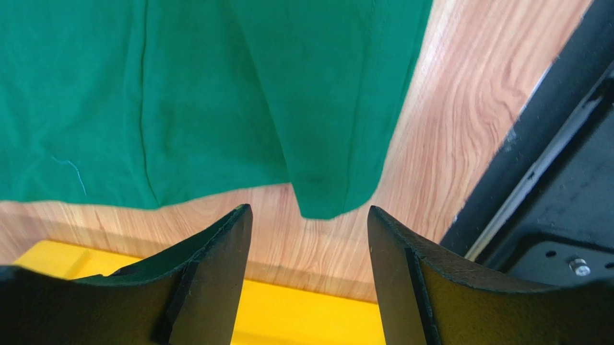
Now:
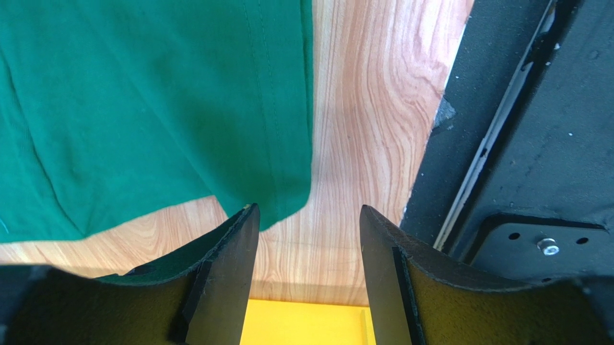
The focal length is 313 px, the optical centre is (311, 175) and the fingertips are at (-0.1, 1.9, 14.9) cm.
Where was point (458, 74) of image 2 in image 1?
[531, 103]
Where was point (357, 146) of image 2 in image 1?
[428, 155]
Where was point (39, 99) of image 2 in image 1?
[161, 77]
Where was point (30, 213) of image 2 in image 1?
[110, 179]
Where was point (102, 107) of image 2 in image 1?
[212, 89]
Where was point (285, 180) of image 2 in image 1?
[357, 178]
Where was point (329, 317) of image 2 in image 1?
[354, 313]
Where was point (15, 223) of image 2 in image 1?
[93, 186]
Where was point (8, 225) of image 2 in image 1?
[87, 188]
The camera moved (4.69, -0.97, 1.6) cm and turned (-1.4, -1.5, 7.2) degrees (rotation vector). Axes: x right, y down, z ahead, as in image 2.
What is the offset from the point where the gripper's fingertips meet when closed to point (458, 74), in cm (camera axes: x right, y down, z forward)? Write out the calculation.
In image 1: (531, 103)
Lens distortion: small
With the camera's turn undone = (531, 103) rotated by (1.4, 1.5, -7.2) degrees = (533, 65)
Shift in x = 533 − 458 = 75 px
Pixels from centre = 533 − 311 = 222 px
Depth = (focal length × move right − pixels from centre × move ahead) / shift = (313 × 4.69 − 222 × 1.6) / 75 = (1467.97 − 355.2) / 75 = 1112.77 / 75 = 14.8 cm
Right of the camera = (x − centre x) × depth / focal length = (458 − 311) × 14.8 / 313 = 7.0 cm
Down from the camera = (y − centre y) × depth / focal length = (74 − 175) × 14.8 / 313 = -4.8 cm
Offset = (right, down, depth) − fingertips = (7.0, -4.8, 14.8) − (-0.1, 1.9, 14.9) = (7.1, -6.7, -0.1) cm
Between the fingers? no
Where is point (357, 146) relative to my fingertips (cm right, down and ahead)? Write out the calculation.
In image 1: (428, 155)
Lens distortion: small
With the camera's turn undone = (428, 155) rotated by (1.4, 1.5, -7.2) degrees = (434, 132)
Shift in x = 434 − 357 = 77 px
Pixels from centre = 434 − 311 = 123 px
Depth = (focal length × move right − pixels from centre × move ahead) / shift = (313 × 4.69 − 123 × 1.6) / 77 = (1467.97 − 196.8) / 77 = 1271.17 / 77 = 16.5 cm
Right of the camera = (x − centre x) × depth / focal length = (357 − 311) × 16.5 / 313 = 2.4 cm
Down from the camera = (y − centre y) × depth / focal length = (146 − 175) × 16.5 / 313 = -1.5 cm
Offset = (right, down, depth) − fingertips = (2.4, -1.5, 16.5) − (-0.1, 1.9, 14.9) = (2.5, -3.4, 1.6) cm
Between the fingers? no
